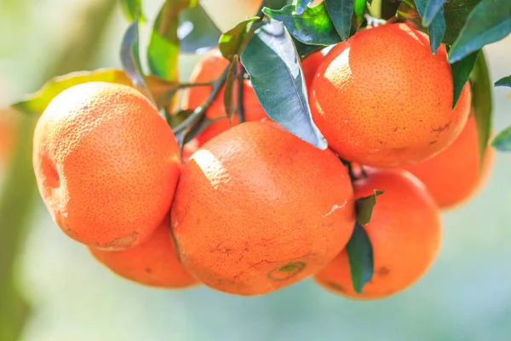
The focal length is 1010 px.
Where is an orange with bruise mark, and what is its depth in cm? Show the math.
Location: (260, 210)
Endpoints: (175, 237), (348, 181)
Size in the image = √((348 − 175)² + (237 − 181)²) = 182 px
Real size ≈ 7.1 cm
Distance from the camera = focal length × real size / size in the image = 1010 × 7.1 / 182 = 39.4 cm
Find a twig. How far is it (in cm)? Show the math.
Location: (240, 94)
Endpoints: (240, 64), (240, 122)
Size in the image = 122 − 64 = 58 px
Real size ≈ 2.5 cm
Distance from the camera = focal length × real size / size in the image = 1010 × 2.5 / 58 = 43.5 cm
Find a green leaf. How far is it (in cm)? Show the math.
Location: (87, 77)
Endpoints: (12, 106), (177, 83)
Size in the image = √((177 − 12)² + (106 − 83)²) = 167 px
Real size ≈ 7.6 cm
Distance from the camera = focal length × real size / size in the image = 1010 × 7.6 / 167 = 46.0 cm
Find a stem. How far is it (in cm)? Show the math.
Location: (205, 105)
Endpoints: (177, 134), (228, 66)
Size in the image = √((228 − 177)² + (134 − 66)²) = 85 px
Real size ≈ 3.7 cm
Distance from the camera = focal length × real size / size in the image = 1010 × 3.7 / 85 = 44.0 cm
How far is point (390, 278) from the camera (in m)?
0.443
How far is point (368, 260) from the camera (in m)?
0.420
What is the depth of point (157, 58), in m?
0.489
